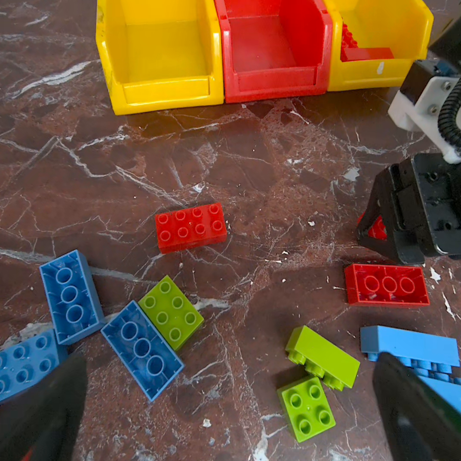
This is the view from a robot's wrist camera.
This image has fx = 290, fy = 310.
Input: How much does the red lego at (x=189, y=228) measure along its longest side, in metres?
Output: 0.062 metres
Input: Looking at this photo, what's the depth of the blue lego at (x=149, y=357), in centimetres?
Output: 22.6 centimetres
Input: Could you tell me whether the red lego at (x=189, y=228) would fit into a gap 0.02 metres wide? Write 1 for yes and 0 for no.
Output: 0
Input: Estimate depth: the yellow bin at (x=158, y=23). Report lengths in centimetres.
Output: 40.6 centimetres
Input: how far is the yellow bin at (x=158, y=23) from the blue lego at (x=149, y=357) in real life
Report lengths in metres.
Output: 0.395 metres
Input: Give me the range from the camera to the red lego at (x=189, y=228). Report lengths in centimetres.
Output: 27.1 centimetres
